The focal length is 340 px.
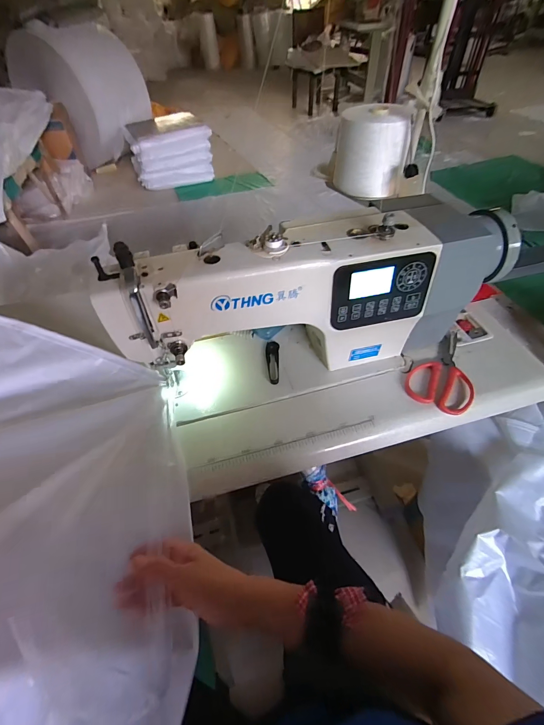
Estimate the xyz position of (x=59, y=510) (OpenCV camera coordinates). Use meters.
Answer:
(-0.269, 0.188, 0.429)

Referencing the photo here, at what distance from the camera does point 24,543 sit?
15.70 inches

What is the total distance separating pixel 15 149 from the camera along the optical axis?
6.084 feet

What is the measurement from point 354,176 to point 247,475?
685mm

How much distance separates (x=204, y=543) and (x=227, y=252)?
974 millimetres

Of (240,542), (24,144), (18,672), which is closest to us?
(18,672)

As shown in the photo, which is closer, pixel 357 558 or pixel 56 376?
pixel 56 376

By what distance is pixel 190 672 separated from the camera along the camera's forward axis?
1.370 feet

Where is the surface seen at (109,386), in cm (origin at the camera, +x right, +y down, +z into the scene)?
(-26.8, 3.9, 55.7)

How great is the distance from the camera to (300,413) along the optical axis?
0.536 meters

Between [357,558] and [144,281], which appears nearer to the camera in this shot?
[144,281]

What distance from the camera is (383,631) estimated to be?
34.0 centimetres

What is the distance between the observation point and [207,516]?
1.156 meters

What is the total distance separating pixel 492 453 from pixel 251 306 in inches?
24.28

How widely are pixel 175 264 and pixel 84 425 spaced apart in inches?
10.96

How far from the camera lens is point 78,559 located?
41.2 cm

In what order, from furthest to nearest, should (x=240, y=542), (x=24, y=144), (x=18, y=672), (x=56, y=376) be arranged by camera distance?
(x=24, y=144) > (x=240, y=542) > (x=56, y=376) > (x=18, y=672)

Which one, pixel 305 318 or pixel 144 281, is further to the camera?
pixel 305 318

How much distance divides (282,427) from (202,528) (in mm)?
792

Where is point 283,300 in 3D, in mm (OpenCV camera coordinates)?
(16, -84, 459)

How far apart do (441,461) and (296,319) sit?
0.582m

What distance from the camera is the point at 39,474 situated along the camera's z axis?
17.44 inches

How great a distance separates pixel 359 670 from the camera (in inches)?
12.82
